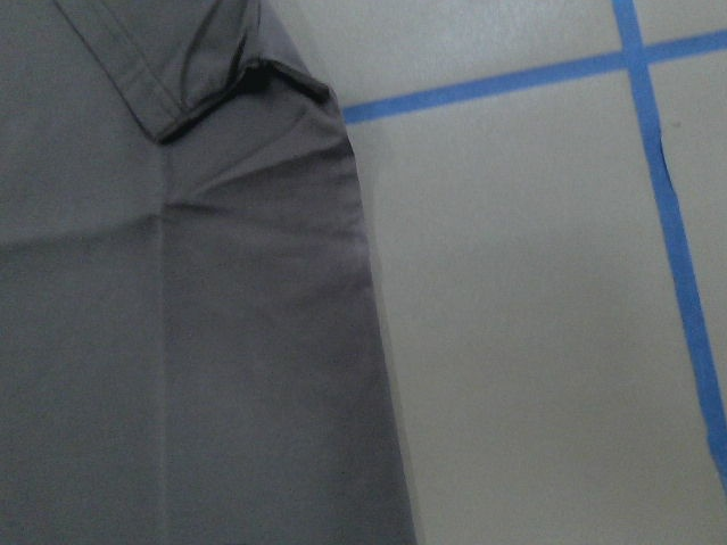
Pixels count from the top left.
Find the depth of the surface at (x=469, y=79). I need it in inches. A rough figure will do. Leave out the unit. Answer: 11
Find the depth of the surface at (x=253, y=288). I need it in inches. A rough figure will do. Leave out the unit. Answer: 11
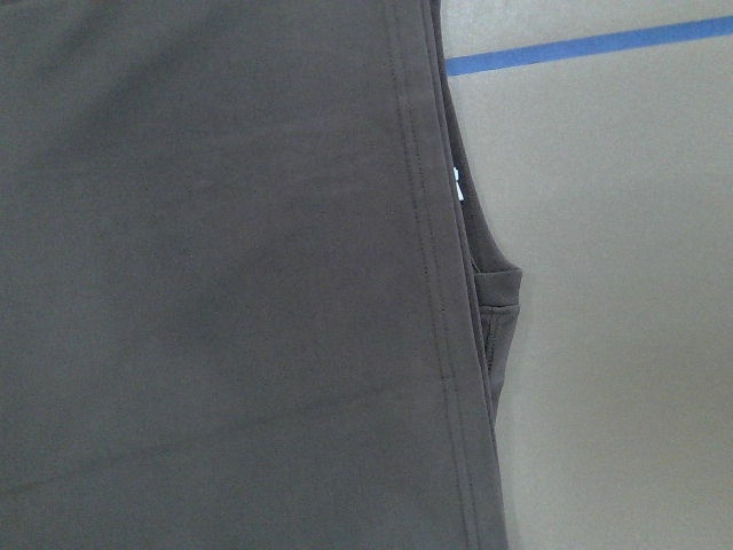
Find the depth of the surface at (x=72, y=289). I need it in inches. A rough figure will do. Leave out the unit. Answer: 12
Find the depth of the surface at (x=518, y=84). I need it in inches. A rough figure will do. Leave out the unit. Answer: 12
